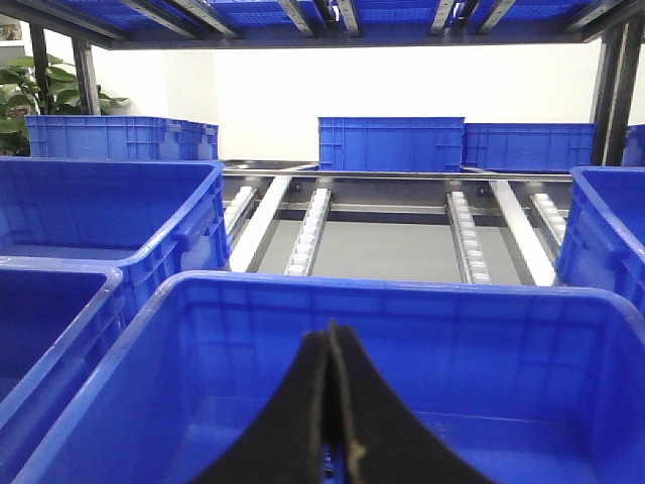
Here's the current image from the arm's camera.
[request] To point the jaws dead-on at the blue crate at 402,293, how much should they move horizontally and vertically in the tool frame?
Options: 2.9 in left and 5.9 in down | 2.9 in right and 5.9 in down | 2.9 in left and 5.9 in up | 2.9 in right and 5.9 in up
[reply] 2.9 in right and 5.9 in down
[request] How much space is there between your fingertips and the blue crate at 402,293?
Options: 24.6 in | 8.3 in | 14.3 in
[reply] 14.3 in
